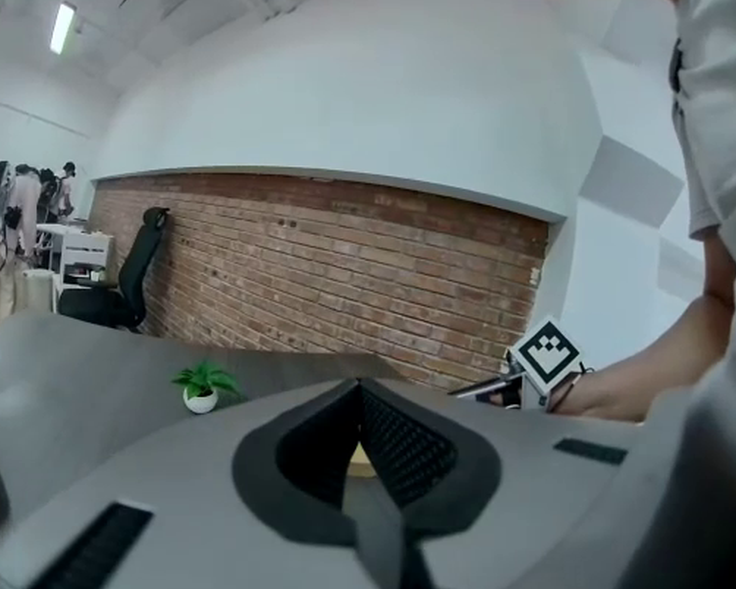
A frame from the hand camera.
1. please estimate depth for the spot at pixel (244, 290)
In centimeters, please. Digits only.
104.0
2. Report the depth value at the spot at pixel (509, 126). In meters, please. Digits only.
0.598
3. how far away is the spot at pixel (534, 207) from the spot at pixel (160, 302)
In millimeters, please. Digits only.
2209
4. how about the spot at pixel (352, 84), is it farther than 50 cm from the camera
Yes
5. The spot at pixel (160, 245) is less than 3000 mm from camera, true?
Yes
